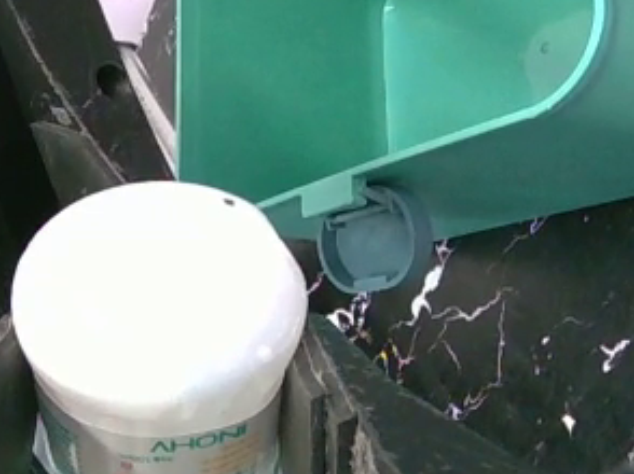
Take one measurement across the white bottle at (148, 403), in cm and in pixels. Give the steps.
Actual size ≈ 3.7 cm
Opposite edges: (48, 432), (285, 365)
Size in pixels = √((285 − 48)² + (432 − 365)²) = 246 px
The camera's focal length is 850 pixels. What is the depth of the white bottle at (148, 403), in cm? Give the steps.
Distance = focal length × actual size ÷ size in pixels = 850 × 3.7 ÷ 246 = 12.8 cm
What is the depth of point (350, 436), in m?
0.088
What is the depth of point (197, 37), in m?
0.396
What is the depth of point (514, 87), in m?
0.375
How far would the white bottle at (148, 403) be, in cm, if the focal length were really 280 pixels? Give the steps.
Distance = focal length × actual size ÷ size in pixels = 280 × 3.7 ÷ 246 = 4.2 cm
